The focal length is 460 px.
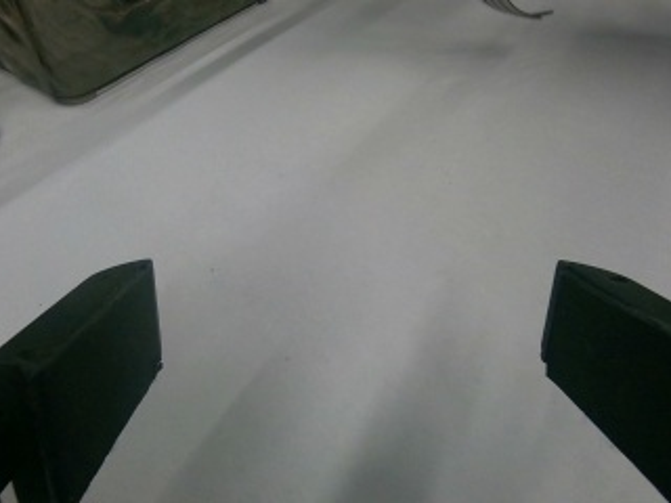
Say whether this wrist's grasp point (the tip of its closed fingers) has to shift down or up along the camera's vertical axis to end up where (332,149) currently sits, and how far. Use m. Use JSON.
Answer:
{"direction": "up", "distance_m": 0.051}

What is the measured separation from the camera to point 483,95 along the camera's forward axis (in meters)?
0.237

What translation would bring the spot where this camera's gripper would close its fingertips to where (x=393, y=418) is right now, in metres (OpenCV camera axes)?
(0.013, 0.039, 0.015)

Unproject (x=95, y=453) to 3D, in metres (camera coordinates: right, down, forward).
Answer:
(-0.038, 0.032, 0.069)

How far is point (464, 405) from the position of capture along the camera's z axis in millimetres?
134

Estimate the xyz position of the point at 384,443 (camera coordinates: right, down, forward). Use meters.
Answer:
(0.013, 0.052, 0.124)

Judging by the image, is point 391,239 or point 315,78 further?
point 315,78

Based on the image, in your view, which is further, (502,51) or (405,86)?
(502,51)

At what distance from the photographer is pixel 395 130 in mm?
209

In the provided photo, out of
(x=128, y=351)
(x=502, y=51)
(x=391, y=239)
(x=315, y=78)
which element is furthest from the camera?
(x=502, y=51)

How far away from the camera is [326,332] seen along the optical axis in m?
0.142

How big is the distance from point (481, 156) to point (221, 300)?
132 mm

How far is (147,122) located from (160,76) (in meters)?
0.035

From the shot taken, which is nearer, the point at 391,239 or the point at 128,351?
the point at 128,351

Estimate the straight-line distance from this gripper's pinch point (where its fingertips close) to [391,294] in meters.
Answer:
0.044

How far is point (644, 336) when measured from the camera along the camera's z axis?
0.070 meters

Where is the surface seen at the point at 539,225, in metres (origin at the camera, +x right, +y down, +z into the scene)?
(0.080, -0.010, 0.183)

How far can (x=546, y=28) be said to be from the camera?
294mm

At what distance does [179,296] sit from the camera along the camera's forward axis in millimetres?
143

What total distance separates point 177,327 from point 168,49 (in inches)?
6.09

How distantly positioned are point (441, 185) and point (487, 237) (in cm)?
3.0

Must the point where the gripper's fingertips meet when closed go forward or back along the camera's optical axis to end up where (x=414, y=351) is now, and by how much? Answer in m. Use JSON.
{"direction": "forward", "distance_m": 0.029}

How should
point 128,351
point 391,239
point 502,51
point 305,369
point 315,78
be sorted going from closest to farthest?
point 128,351, point 305,369, point 391,239, point 315,78, point 502,51

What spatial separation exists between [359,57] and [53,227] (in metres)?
0.173

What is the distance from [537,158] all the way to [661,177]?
0.057m

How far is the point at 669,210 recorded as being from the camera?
0.198 metres

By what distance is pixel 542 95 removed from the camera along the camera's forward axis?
24.3cm
